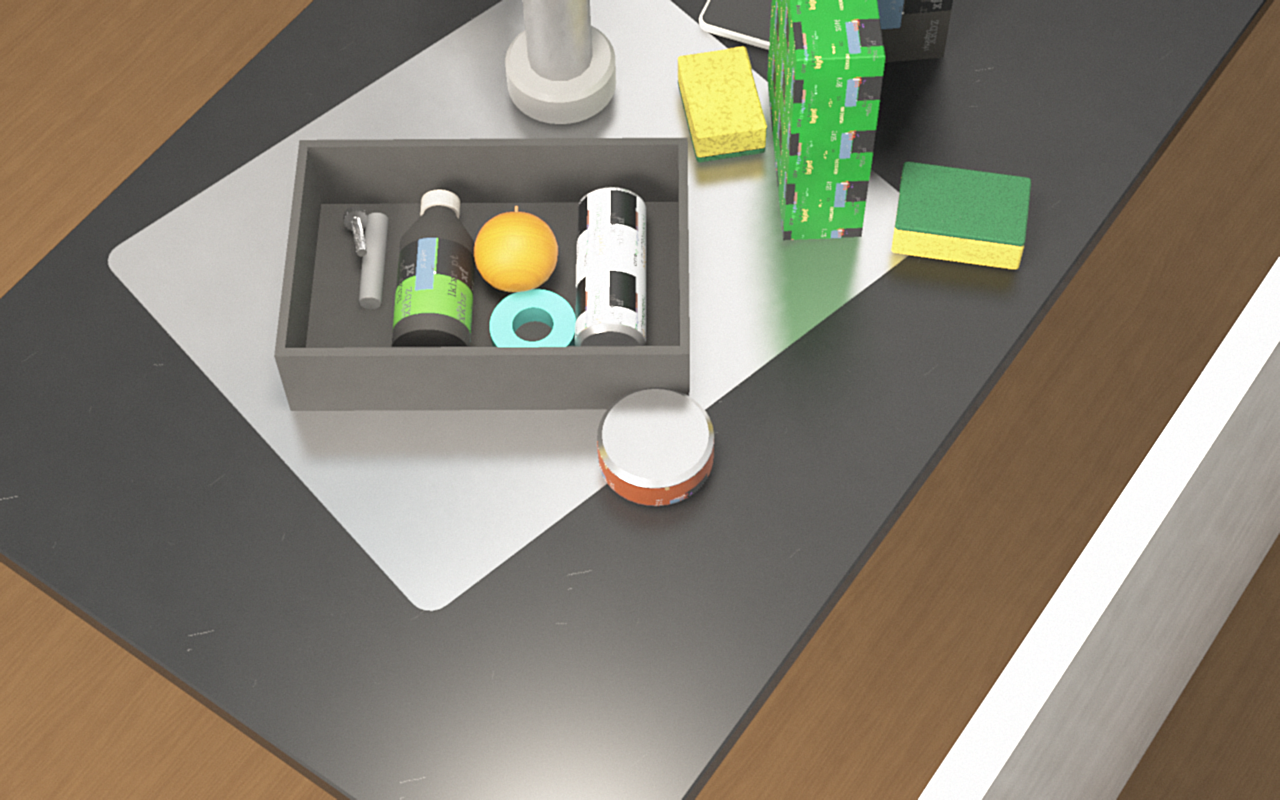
Q1. depth of the sponge near (721, 104)
Report lengths in m.
A1. 1.66 m

Q2. distance from pixel (672, 741) to the bolt near (357, 225)? Report lengths in m.
A2. 0.48 m

Q3. Camera distance of the can near (655, 446)? Report lengths in m.
A3. 1.49 m

